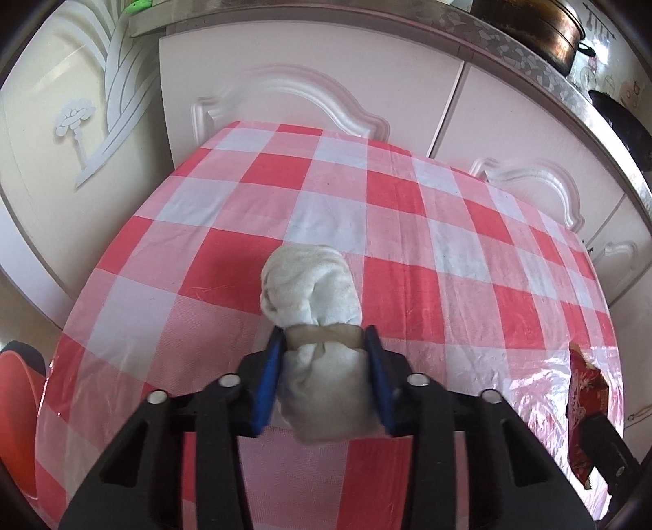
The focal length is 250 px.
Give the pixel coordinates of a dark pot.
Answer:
(534, 24)

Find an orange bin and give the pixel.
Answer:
(18, 408)

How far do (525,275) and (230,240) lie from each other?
10.19 inches

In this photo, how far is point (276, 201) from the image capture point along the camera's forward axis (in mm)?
189

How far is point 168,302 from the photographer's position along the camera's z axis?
0.419 ft

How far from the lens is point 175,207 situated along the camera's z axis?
6.79 inches

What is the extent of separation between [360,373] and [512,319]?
0.147 m

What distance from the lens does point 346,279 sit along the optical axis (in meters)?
0.120

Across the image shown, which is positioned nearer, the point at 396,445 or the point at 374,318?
the point at 396,445

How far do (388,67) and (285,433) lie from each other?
1.092 feet

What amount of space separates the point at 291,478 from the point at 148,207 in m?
0.219

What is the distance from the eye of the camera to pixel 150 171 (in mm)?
387

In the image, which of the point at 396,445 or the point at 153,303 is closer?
the point at 396,445

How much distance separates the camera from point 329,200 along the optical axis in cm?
19.8

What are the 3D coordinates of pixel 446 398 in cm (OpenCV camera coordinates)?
(3.8, 4.1, 6.5)

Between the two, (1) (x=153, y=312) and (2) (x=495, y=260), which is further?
(2) (x=495, y=260)

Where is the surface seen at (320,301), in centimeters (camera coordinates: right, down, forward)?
(-0.3, 1.4, 11.1)

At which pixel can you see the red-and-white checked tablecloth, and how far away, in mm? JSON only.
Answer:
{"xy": [406, 227], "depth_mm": 193}

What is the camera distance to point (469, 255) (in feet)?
0.615

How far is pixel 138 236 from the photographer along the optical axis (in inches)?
5.94
